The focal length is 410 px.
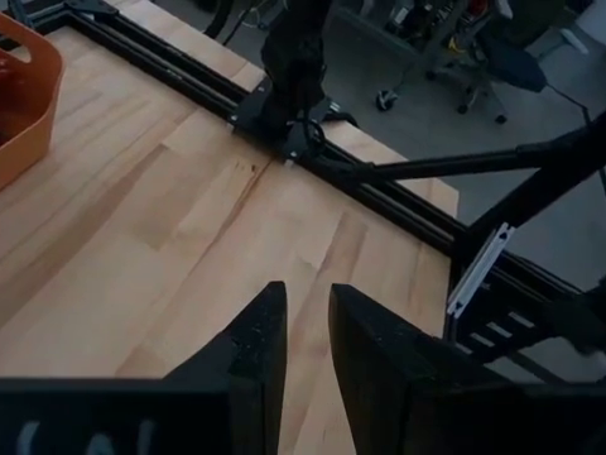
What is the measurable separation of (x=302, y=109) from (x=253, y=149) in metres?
0.098

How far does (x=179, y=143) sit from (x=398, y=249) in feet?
1.218

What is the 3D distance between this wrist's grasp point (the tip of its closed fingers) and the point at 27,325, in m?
0.368

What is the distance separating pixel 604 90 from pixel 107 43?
214.28 inches

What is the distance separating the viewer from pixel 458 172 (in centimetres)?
60.1

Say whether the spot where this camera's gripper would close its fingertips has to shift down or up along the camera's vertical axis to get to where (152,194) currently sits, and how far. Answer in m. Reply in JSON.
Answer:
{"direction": "up", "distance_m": 0.063}

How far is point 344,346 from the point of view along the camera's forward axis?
0.091 m

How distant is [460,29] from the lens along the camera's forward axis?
330.9 cm

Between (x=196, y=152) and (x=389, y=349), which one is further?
(x=196, y=152)

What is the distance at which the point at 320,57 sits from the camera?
564mm

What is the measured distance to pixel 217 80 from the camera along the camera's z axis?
26.67 inches

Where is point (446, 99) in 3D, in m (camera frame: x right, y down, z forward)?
(1.129, -1.017, 3.329)

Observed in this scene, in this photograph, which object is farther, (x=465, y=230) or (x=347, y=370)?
(x=465, y=230)

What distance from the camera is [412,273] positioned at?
0.640 metres

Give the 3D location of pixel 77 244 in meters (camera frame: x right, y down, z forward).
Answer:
(-0.246, 0.019, 0.427)

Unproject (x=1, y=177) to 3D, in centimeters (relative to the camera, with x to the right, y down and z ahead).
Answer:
(-31.4, -5.2, 40.2)

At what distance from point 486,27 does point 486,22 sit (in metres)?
0.097

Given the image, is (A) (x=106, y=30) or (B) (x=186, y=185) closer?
(B) (x=186, y=185)

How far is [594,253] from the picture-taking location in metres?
2.824

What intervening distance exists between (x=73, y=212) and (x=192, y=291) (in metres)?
0.161

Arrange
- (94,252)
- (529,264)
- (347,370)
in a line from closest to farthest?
(347,370), (94,252), (529,264)

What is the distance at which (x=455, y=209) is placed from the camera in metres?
0.798

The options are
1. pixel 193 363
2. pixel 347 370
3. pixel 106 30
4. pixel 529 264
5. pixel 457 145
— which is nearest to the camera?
pixel 193 363

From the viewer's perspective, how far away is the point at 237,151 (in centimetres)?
62.6

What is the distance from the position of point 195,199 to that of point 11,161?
0.209 metres

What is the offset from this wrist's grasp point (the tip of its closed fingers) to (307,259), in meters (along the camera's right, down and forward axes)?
(0.002, 0.024, 0.453)

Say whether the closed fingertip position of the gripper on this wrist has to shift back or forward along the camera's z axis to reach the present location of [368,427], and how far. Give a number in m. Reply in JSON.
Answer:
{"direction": "back", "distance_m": 0.031}
